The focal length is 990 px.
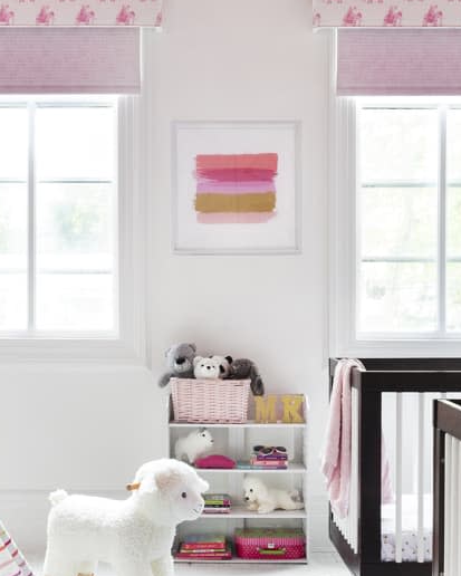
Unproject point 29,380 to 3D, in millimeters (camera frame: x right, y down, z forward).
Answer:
(-824, 377, 4029)

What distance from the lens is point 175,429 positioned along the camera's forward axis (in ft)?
13.0

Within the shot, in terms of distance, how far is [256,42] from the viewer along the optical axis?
410cm

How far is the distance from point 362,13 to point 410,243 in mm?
942

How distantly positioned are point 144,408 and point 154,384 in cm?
11

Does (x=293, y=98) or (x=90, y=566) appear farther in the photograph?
(x=293, y=98)

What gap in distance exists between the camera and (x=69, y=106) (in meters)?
4.14

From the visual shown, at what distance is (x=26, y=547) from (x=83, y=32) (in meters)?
2.09

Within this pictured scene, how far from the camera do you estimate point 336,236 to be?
4076mm

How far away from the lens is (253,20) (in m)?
4.10

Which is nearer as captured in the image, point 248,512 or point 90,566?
point 90,566

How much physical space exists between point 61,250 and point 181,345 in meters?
0.68

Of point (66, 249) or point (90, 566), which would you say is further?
point (66, 249)

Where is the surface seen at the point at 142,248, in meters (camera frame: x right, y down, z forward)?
(-0.36, -0.16, 4.06)

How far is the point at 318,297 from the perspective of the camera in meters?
4.09

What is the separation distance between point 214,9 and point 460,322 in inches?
64.3

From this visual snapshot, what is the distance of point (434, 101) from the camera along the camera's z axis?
4163mm

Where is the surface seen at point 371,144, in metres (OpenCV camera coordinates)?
(0.58, -0.59, 4.17)

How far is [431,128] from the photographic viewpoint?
4.19 m

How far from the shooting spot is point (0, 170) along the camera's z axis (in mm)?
4127

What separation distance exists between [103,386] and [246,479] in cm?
70
